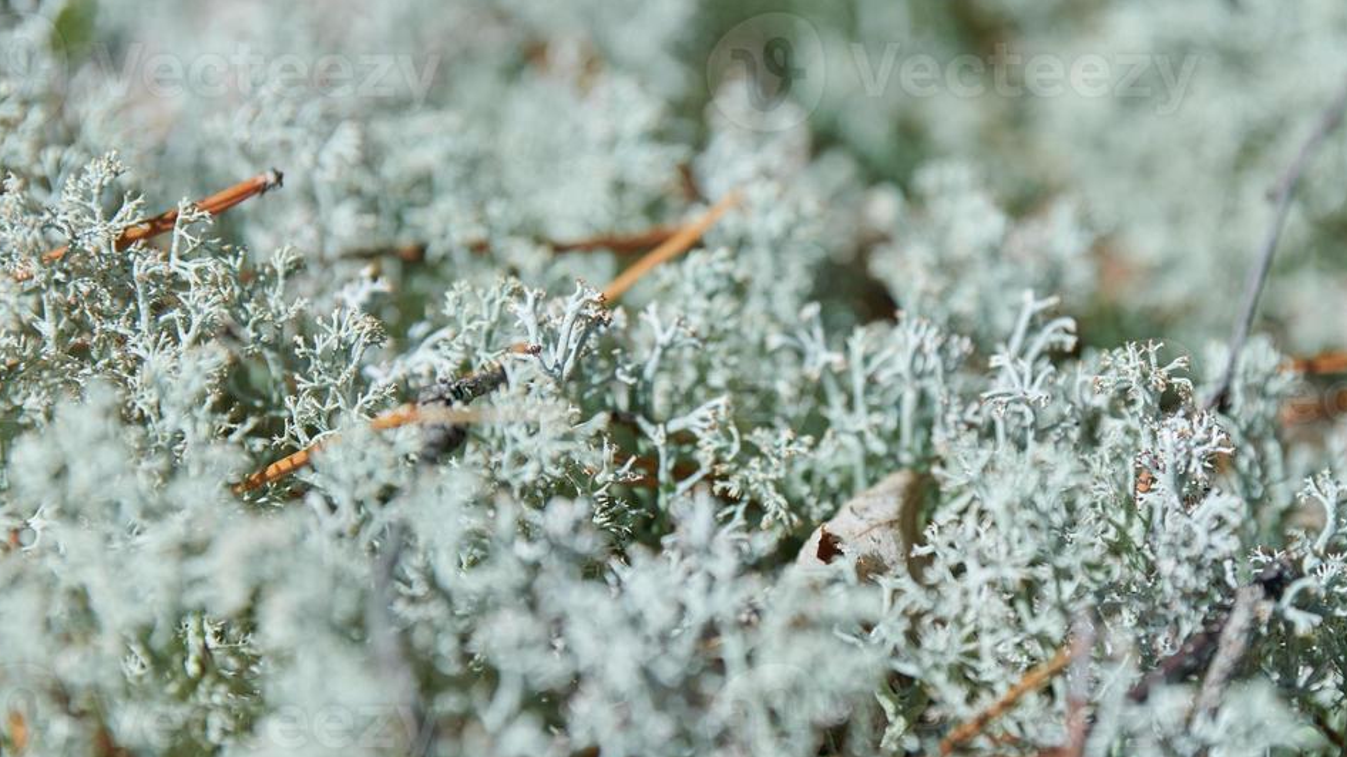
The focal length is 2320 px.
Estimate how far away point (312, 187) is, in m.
0.184
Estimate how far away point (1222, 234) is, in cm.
22.4
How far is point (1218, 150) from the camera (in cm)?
22.8
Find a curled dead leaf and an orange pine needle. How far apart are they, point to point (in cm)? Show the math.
Curled dead leaf: at (869, 528), depth ≈ 16.8 cm
Orange pine needle: at (610, 300), depth ≈ 17.8 cm
Gap across the image ≈ 2.6 cm
Depth gap = 17.8 - 16.8 = 1.0 cm
Distance = √(gap across the image² + depth gap²) = √(2.6² + 1.0²) = 2.8 cm
